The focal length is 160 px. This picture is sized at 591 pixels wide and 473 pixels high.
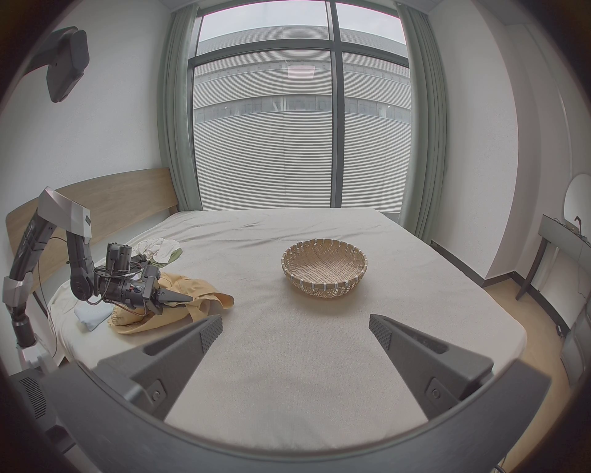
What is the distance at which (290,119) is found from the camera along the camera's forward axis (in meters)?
1.26

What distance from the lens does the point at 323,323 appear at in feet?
1.18

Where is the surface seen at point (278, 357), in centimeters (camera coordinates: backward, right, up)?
(-28.5, -3.6, -25.3)

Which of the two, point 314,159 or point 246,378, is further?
point 314,159

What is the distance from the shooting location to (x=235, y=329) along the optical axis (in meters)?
0.35

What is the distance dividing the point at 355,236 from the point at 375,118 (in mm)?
1170

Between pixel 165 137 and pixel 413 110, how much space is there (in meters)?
2.33

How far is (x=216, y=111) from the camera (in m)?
1.20

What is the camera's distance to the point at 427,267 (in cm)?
53.5

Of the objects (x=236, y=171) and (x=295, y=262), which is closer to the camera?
(x=295, y=262)

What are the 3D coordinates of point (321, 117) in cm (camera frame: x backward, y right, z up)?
(-125.8, 24.2, 110.2)

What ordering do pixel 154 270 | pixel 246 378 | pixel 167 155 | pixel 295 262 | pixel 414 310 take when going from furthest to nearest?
pixel 167 155 → pixel 295 262 → pixel 414 310 → pixel 154 270 → pixel 246 378

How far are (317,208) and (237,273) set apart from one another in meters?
0.99

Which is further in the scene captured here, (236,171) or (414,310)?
(236,171)

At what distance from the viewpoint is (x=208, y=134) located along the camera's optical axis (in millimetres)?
1283

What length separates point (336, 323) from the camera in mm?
357

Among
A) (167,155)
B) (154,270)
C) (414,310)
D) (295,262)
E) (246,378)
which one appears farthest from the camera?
(167,155)

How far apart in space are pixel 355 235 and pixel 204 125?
1.70 meters

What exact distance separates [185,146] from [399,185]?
2.08m

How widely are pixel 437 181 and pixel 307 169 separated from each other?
1287 mm

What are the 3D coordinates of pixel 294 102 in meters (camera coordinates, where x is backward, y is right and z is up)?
(-1.199, -0.011, 1.234)

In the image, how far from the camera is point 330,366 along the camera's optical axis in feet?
0.86

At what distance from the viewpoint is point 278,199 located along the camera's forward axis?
1.54 m
